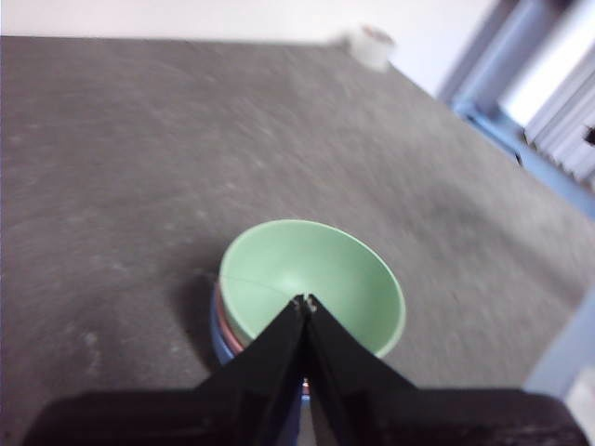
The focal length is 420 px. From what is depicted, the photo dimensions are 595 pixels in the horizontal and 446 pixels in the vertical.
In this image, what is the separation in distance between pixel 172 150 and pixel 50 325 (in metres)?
0.285

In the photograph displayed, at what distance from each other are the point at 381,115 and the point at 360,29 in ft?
1.053

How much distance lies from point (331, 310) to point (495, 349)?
0.816 feet

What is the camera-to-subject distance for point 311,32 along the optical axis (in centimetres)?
100.4

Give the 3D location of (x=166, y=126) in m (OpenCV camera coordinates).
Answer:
(-0.197, -0.138, 0.604)

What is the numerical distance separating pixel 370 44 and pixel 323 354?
1.050 m

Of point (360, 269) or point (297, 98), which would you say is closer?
point (360, 269)

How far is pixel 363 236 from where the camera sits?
0.583 m

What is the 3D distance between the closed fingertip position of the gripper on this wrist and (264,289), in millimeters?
272

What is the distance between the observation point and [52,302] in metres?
0.376

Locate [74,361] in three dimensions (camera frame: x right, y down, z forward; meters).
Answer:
(-0.188, 0.114, 0.348)

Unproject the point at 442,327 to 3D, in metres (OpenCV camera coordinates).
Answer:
(0.167, 0.127, 0.515)

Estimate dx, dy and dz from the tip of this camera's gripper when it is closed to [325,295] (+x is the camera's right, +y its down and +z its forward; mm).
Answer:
(21, 44, 279)

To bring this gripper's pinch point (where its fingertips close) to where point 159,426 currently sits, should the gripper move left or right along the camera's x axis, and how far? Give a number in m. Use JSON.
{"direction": "left", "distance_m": 0.018}

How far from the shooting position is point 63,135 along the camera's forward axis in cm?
52.3

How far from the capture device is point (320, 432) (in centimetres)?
9.9

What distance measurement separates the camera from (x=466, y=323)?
534mm

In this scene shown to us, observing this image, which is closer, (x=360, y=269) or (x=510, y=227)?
(x=360, y=269)

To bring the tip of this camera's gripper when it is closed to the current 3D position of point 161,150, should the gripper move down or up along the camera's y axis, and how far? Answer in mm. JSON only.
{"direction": "up", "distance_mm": 125}

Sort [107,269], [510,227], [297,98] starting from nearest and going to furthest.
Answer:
[107,269]
[510,227]
[297,98]

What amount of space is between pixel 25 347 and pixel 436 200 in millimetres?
601

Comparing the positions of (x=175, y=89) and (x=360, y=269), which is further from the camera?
(x=175, y=89)

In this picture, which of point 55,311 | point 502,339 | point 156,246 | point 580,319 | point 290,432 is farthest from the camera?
point 580,319

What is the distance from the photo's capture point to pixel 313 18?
973 mm

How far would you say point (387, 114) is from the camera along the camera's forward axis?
888 millimetres

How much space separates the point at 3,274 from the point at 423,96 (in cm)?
93.3

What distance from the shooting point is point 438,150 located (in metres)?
0.848
